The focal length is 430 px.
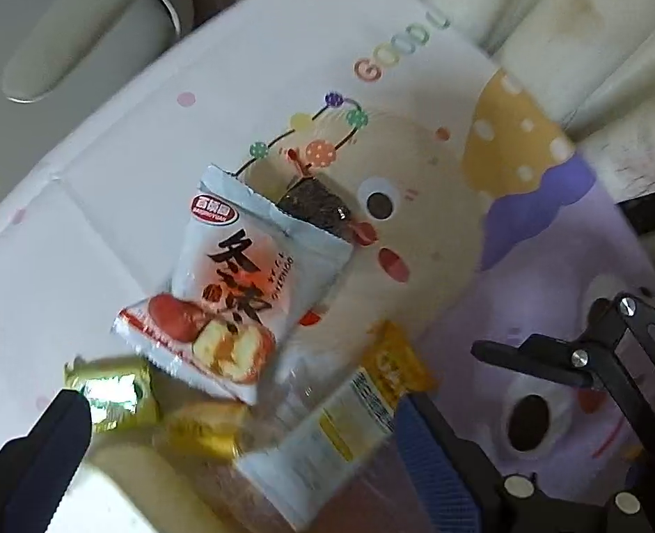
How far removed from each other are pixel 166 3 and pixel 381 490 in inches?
24.57

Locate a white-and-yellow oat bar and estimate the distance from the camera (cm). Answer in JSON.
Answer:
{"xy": [352, 430], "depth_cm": 21.7}

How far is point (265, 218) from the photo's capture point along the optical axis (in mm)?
228

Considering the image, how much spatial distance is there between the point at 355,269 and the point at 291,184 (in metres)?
0.068

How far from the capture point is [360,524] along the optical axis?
246 mm

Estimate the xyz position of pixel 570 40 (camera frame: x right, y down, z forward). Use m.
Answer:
(0.184, -0.159, 0.242)

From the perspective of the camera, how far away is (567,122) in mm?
312

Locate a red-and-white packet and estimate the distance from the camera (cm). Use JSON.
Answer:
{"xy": [241, 284], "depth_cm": 21.8}

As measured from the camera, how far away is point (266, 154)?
0.277 metres

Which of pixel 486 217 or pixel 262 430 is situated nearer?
pixel 262 430

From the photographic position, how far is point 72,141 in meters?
0.262

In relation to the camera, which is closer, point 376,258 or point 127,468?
point 127,468

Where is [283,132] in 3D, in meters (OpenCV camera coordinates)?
(-0.027, -0.091, 0.281)

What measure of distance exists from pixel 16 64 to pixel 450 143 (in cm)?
33.3

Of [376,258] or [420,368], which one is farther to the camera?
[376,258]

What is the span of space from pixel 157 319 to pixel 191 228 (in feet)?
0.166

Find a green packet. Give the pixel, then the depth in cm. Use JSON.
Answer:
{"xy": [112, 392], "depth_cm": 22.4}

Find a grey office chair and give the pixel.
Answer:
[18, 40]

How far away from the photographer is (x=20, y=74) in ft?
0.785

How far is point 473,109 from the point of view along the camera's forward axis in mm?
303

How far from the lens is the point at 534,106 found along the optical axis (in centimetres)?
31.3

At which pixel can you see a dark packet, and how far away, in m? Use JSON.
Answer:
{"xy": [317, 207], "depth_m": 0.254}
